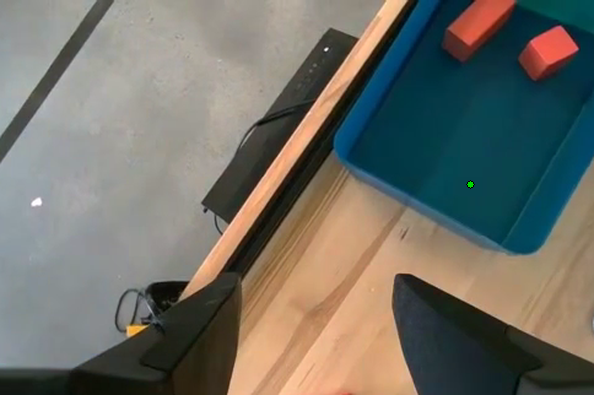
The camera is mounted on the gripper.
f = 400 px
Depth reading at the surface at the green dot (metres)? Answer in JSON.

{"answer_m": 0.379}

